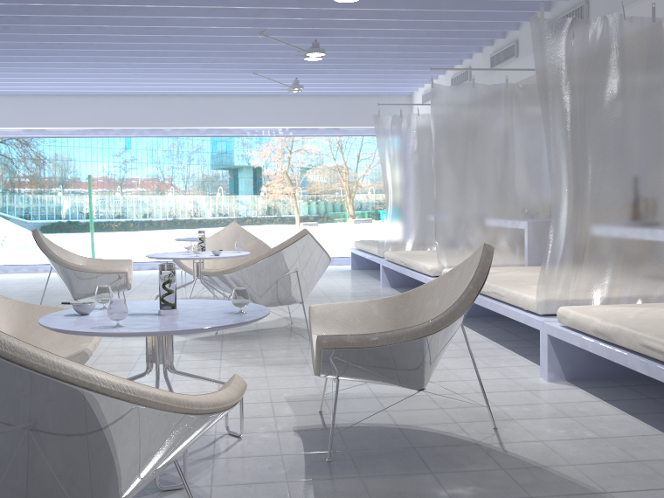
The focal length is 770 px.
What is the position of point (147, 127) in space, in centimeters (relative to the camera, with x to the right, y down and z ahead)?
(-258, -169, 1077)

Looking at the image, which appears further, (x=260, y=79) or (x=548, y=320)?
(x=260, y=79)

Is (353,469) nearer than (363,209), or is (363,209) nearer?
(353,469)

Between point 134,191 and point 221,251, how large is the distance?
7.03 meters

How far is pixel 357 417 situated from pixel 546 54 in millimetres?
2066

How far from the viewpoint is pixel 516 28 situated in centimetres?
697

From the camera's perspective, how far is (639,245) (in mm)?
4071

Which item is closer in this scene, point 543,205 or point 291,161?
point 543,205

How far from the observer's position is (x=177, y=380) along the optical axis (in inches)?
162

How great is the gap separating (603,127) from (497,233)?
231 centimetres

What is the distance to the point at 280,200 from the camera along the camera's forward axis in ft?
41.9

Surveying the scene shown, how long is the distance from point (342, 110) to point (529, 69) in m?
5.09

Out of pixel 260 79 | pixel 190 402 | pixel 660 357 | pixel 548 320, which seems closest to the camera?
pixel 190 402

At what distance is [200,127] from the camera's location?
35.5 ft

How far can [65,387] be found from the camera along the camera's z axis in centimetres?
154

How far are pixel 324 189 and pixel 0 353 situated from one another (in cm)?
1146

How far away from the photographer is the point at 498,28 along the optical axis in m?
6.95

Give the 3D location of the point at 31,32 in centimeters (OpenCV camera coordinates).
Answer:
(-266, -191, 677)

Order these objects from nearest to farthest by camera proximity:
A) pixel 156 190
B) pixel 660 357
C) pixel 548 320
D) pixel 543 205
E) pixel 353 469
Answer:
pixel 353 469 → pixel 660 357 → pixel 548 320 → pixel 543 205 → pixel 156 190

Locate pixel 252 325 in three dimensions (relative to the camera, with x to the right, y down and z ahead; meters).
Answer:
(-0.61, 0.58, 5.92)

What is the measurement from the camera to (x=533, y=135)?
6213 mm

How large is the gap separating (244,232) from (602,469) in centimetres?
512

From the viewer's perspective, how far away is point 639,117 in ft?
13.2
